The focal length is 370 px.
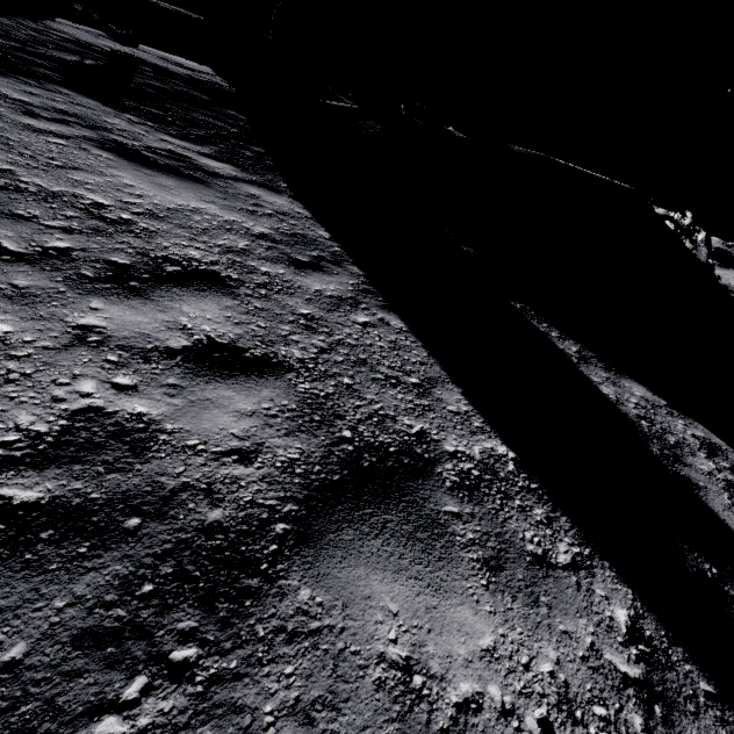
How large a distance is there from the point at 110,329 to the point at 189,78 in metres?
13.3

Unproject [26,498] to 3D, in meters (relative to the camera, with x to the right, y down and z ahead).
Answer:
(-1.22, 0.47, 1.33)

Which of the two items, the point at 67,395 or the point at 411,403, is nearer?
the point at 67,395

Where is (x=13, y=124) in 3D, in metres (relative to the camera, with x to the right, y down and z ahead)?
(-3.94, -2.70, 4.15)

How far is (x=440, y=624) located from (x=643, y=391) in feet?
16.2

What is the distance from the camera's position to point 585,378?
4560 millimetres

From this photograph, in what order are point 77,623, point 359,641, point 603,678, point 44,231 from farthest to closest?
1. point 44,231
2. point 603,678
3. point 359,641
4. point 77,623

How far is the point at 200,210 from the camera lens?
413 cm

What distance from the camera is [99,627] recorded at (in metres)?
1.14

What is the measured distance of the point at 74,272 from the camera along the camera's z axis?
2449 millimetres

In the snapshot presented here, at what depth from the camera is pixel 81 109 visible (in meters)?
5.85

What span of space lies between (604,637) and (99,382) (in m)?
2.74

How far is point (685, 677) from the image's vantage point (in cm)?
176

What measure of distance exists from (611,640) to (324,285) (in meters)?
3.35

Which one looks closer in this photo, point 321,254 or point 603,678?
point 603,678

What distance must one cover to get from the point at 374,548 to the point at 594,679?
3.51 feet

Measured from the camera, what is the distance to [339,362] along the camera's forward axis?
2.77 meters

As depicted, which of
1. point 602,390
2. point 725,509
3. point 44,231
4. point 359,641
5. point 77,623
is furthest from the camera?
point 602,390

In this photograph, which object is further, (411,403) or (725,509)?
(725,509)

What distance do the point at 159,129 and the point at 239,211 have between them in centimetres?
394

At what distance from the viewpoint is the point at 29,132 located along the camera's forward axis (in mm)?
4132

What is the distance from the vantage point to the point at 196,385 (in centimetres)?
206

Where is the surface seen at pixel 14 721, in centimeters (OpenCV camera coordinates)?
(-89, 89, 94)
